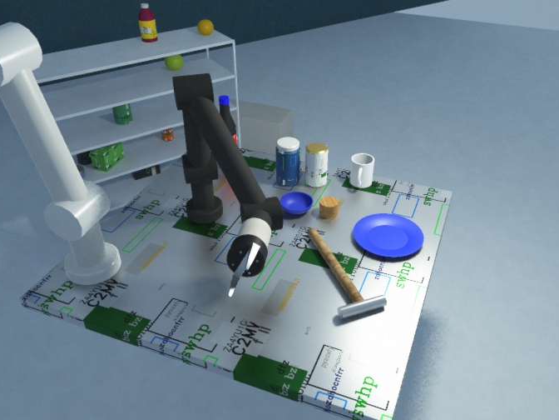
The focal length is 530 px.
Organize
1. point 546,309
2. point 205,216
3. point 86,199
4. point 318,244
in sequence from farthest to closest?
point 546,309 > point 205,216 > point 318,244 > point 86,199

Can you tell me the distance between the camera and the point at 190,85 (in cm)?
118.7

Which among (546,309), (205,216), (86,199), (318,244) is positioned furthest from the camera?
(546,309)

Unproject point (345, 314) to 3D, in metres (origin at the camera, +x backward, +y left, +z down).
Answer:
(-1.144, -0.144, 0.227)

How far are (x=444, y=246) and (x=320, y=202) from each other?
1.104m

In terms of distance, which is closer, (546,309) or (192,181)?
(192,181)

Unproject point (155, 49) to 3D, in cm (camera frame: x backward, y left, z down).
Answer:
(-216.0, 50.1, -65.0)

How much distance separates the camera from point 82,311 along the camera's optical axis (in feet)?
3.900

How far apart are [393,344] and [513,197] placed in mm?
1862

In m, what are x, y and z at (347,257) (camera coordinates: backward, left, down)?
(-1.324, -0.171, 0.120)

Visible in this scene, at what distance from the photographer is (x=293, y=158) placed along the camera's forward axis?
153.9 cm

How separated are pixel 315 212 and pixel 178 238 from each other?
1.257 ft

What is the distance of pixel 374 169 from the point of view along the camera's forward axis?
2.887 meters

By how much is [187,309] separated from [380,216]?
1.918 ft

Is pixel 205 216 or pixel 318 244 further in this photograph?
pixel 205 216

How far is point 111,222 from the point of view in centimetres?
145.5

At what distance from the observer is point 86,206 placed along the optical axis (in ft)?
3.830

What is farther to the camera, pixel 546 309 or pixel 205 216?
pixel 546 309

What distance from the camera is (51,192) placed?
114.4 centimetres

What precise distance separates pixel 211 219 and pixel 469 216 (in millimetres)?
1548

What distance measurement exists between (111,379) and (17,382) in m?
0.311

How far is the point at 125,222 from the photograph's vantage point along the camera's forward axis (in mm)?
1457

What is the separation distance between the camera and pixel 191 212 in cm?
143.4
